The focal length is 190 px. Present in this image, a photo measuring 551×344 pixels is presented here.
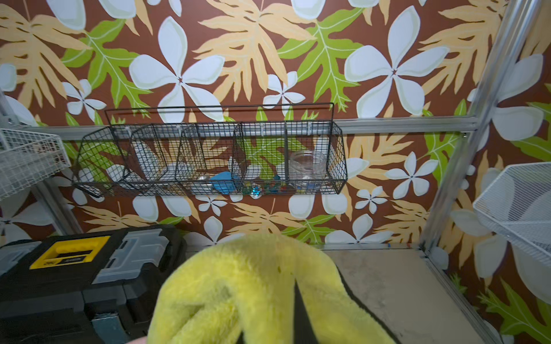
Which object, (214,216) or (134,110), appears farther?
(214,216)

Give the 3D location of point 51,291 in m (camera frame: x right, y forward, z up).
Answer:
(-0.404, 0.350, -0.204)

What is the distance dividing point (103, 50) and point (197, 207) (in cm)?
43.4

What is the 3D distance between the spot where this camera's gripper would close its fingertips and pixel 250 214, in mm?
557

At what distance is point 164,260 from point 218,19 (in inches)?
19.90

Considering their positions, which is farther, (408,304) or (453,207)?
(453,207)

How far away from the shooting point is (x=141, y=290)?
0.359m

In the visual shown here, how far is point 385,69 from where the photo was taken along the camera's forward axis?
450 millimetres

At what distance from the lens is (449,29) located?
0.417 meters

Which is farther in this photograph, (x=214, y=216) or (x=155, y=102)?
(x=214, y=216)

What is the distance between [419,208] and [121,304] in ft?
2.624

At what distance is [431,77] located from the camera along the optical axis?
18.02 inches

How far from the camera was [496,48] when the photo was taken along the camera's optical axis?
1.393 feet

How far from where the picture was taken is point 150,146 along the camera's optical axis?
1.755ft

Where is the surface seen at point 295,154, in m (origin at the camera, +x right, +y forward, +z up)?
(0.054, 0.485, 0.039)

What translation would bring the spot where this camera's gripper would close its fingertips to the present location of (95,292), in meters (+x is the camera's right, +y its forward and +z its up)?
(-0.324, 0.254, -0.154)

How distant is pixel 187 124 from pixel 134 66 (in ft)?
0.532

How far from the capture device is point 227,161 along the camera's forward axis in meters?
0.558

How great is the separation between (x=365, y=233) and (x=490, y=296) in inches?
12.03

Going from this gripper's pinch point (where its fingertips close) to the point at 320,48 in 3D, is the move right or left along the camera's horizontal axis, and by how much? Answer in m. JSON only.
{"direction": "right", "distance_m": 0.104}

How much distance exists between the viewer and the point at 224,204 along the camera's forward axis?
0.625 meters

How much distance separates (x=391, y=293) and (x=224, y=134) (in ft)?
1.937

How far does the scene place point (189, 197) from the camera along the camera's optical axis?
615 mm

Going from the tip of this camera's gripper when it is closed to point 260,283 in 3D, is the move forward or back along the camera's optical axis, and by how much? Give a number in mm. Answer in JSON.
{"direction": "back", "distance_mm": 25}

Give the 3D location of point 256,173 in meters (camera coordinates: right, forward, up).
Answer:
(-0.053, 0.573, -0.006)
